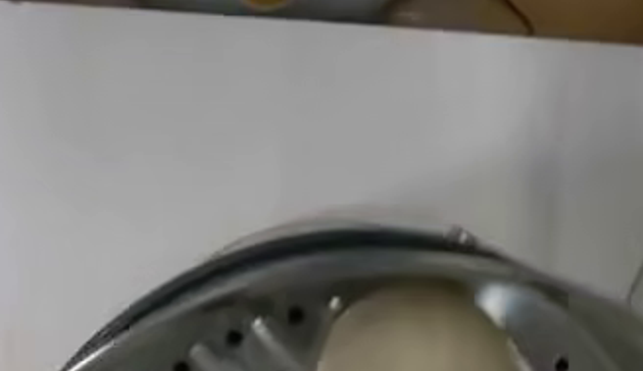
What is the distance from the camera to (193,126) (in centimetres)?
38.6

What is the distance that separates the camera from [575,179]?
16.06 inches

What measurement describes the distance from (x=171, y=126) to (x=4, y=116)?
88 millimetres

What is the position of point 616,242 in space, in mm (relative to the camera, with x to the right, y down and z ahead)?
(198, 38, 411)

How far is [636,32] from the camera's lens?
3.595 ft

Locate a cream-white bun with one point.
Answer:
[414,368]

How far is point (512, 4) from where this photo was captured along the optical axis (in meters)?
1.087

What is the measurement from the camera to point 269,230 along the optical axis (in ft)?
1.280

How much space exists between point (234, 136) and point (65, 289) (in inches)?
5.15

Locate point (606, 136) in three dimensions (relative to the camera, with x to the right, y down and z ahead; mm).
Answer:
(188, -32, 410)

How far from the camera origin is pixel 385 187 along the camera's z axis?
396 mm

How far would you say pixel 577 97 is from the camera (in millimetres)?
407

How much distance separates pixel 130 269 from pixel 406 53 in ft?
0.684

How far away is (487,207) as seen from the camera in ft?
1.322

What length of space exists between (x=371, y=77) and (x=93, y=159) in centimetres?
16.8
